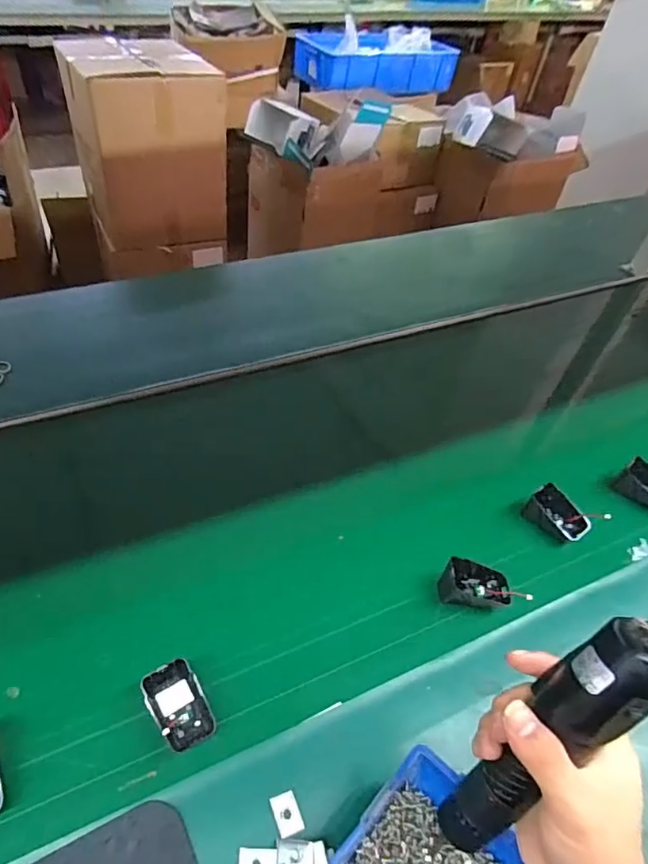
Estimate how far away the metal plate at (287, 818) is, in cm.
39.0
